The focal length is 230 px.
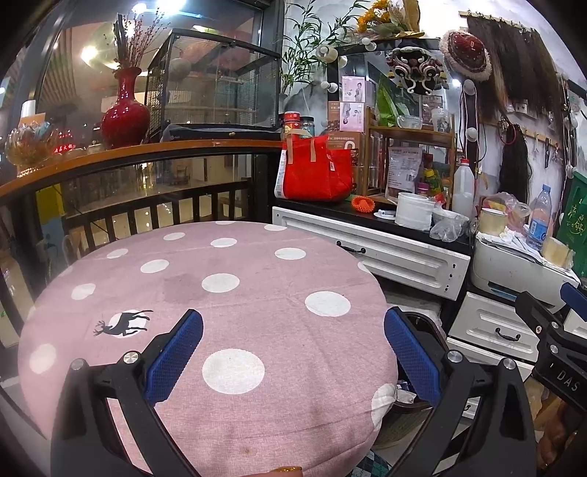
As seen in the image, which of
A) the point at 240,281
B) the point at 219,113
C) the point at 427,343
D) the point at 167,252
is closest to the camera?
the point at 427,343

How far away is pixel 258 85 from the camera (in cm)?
103.9

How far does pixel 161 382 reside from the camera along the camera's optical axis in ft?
0.21

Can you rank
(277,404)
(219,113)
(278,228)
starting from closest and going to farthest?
(277,404) < (278,228) < (219,113)

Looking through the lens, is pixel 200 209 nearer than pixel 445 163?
No

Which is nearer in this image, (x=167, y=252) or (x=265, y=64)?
(x=167, y=252)

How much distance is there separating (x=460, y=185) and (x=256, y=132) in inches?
33.15

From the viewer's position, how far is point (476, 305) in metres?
0.50

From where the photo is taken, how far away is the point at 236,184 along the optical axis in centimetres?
147.2

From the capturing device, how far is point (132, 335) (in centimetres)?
24.1

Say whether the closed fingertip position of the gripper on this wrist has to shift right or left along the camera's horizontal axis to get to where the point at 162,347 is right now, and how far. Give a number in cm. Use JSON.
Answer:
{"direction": "left", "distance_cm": 5.4}

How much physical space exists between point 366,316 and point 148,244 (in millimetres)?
591

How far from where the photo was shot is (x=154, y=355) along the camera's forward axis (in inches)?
2.67

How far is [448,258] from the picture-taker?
1.767 feet

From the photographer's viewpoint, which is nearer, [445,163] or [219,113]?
[445,163]

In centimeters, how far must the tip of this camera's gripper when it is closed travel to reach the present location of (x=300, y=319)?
19.2

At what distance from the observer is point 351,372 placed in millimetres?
219

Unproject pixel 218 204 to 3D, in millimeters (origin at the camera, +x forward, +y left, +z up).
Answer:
(1458, 514, 279)

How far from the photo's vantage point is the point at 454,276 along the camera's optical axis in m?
0.54

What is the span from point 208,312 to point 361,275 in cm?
29.1

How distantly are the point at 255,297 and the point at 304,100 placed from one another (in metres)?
1.26

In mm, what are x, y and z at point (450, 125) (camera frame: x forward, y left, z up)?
(547, -532, 411)

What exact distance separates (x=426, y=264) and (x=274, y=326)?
20.39 inches

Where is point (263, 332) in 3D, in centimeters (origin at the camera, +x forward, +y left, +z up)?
(28.2, 4.1, -11.4)

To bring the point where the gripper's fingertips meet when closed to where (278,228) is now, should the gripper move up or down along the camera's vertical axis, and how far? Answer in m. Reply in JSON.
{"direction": "up", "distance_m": 0.088}

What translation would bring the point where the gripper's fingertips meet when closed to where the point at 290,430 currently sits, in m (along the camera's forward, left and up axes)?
(0.022, 0.003, -0.132)

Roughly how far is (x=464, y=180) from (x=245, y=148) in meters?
0.82
